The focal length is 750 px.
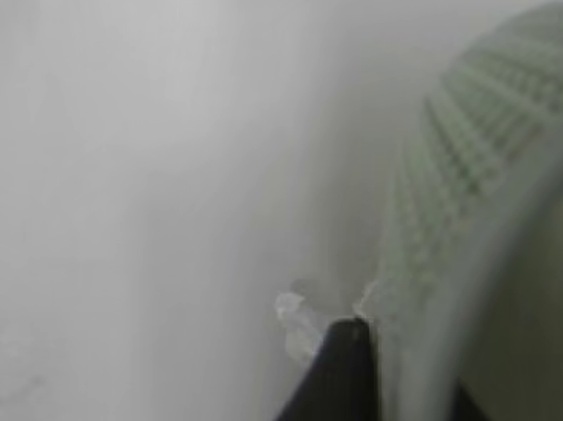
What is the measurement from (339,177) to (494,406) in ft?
0.239

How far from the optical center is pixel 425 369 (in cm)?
9.9

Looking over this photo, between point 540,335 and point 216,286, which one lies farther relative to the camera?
point 216,286

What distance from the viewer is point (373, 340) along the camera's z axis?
0.360 ft

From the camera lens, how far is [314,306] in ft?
0.700

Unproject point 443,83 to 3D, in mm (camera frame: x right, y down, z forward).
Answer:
(40, -32, 185)

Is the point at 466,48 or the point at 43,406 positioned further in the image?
the point at 43,406

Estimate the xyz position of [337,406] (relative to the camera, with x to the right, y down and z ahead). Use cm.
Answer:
(0.7, 2.3, 9.1)

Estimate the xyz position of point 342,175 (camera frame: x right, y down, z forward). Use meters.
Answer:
(0.016, -0.009, 0.202)

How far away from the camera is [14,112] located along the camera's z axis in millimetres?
200

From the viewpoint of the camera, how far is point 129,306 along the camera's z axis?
216 millimetres

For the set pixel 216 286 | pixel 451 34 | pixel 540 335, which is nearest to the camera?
pixel 540 335

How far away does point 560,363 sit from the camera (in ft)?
0.517

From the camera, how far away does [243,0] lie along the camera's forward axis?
19.0 centimetres

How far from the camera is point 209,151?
201 mm

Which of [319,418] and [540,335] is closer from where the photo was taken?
[319,418]

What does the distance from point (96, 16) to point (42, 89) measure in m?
0.023

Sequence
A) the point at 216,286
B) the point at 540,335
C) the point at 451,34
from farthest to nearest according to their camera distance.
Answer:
the point at 216,286
the point at 451,34
the point at 540,335

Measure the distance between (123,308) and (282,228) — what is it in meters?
0.049

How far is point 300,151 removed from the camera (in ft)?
0.658

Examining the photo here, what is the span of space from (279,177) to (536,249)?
0.076 metres

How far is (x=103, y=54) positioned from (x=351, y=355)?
0.398 feet

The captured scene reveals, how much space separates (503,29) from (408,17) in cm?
2.4
